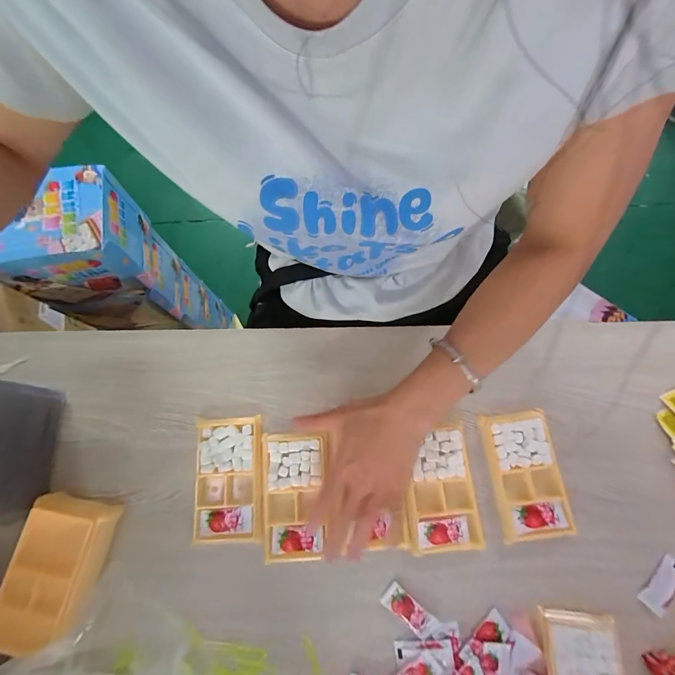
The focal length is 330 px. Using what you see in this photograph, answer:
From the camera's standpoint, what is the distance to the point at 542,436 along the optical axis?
15.18 inches

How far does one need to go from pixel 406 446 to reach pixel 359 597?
18.7cm

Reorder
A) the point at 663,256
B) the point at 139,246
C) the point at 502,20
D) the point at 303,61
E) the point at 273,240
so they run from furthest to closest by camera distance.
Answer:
the point at 663,256
the point at 139,246
the point at 273,240
the point at 303,61
the point at 502,20

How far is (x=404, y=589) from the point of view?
0.358 m

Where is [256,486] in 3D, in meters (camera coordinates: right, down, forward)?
(-0.093, 0.171, 0.380)

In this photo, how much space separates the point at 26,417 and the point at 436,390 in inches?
17.28

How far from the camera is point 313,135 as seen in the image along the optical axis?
0.676 ft

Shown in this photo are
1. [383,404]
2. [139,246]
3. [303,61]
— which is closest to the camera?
[303,61]

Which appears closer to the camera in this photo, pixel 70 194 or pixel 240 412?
pixel 240 412

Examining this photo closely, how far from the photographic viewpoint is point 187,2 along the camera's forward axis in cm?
16.3

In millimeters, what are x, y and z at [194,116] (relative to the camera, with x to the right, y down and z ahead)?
(-82, -126, 190)

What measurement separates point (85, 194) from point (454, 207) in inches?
20.38

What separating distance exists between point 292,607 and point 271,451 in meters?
0.170

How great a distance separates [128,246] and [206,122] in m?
0.418

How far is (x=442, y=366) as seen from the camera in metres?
0.316

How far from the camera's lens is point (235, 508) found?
1.225 feet

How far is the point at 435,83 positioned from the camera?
0.610ft

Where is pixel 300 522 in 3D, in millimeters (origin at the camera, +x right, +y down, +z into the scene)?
(-41, 207, 370)

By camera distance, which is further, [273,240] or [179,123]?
[273,240]

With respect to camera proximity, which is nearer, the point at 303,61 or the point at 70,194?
the point at 303,61

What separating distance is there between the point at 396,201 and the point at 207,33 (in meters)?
0.137

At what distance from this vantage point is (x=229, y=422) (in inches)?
15.71

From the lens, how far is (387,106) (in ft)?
0.646
